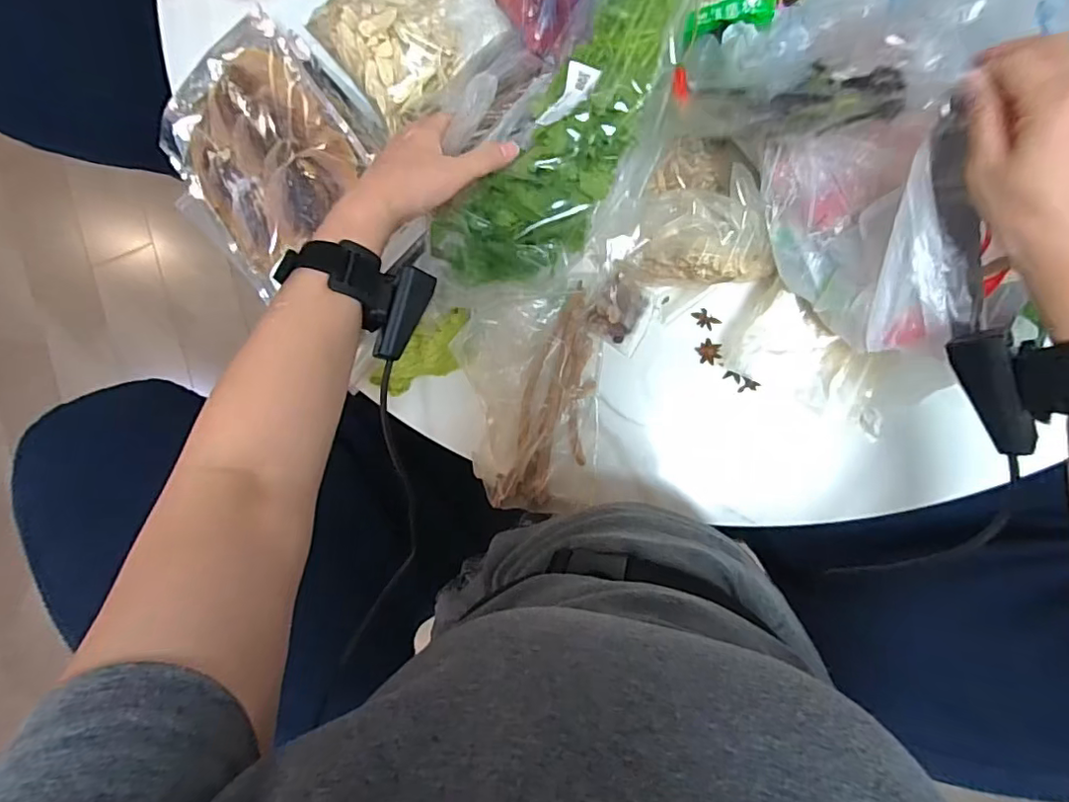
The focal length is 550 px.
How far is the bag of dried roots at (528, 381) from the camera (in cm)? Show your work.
Edges: (522, 282), (544, 511)
Physical span ≈ 22.8 cm
Span in the image = sqrt((544 - 522)^2 + (511 - 282)^2) = 230 px
Distance = focal length * physical span / span in the image = 550 * 22.8 / 230 = 54.5 cm
